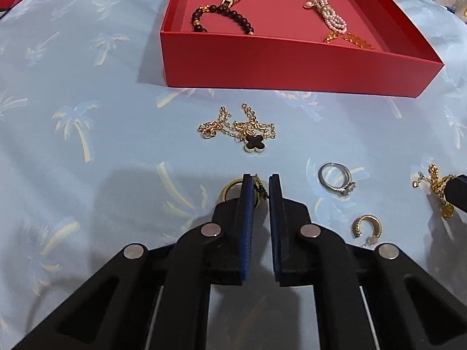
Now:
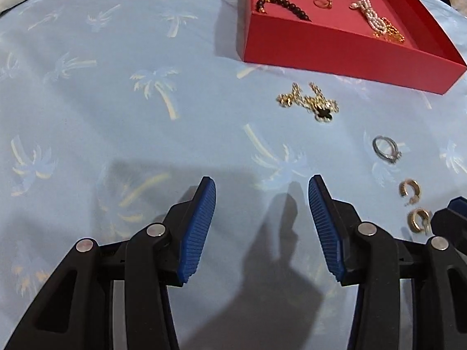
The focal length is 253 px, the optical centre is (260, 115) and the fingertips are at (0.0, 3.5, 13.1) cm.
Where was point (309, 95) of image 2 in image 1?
[239, 120]
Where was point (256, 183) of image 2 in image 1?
[165, 234]
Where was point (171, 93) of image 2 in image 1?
[88, 131]
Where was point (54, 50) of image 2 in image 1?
out of view
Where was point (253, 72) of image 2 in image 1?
[176, 98]
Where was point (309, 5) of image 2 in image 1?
[254, 11]
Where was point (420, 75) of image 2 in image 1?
[386, 79]
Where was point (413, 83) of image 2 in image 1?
[378, 89]
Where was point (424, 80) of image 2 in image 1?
[391, 84]
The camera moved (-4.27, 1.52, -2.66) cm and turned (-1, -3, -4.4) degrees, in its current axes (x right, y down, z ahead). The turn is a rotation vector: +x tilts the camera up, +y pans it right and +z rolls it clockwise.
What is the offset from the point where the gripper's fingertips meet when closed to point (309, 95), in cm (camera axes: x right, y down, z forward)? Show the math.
Match in image 1: (239, 120)
Lens distortion: small
With the camera's turn undone = (239, 120) rotated by (1, 3, 4.4) degrees = (252, 114)
Shift in x = 252 - 309 = -57 px
Pixels from centre = 252 - 260 = -8 px
Depth = (focal length · move right - pixels from centre · move ahead) / shift = (253 · (-4.27) - (-8) · (-2.66)) / (-57) = (-1080.31 - 21.28) / (-57) = -1101.59 / (-57) = 19.3 cm
Right of the camera = (x - centre x) · depth / focal length = (309 - 260) · 19.3 / 253 = 3.7 cm
Down from the camera = (y - centre y) · depth / focal length = (95 - 115) · 19.3 / 253 = -1.5 cm
From the fingertips = (right, down, depth) - fingertips = (3.7, -1.5, 19.3) - (0.0, 3.5, 13.1) = (3.7, -5.0, 6.2) cm
Between the fingers? no
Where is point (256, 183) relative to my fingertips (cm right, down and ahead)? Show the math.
Match in image 1: (165, 234)
Lens distortion: too large to triangulate
Estimated depth ≈ 13.9 cm
Right of the camera = (x - centre x) · depth / focal length = (256 - 260) · 13.9 / 253 = -0.2 cm
Down from the camera = (y - centre y) · depth / focal length = (183 - 115) · 13.9 / 253 = 3.7 cm
From the fingertips = (right, down, depth) - fingertips = (-0.2, 3.7, 13.9) - (0.0, 3.5, 13.1) = (-0.2, 0.2, 0.8) cm
Between the fingers? maybe
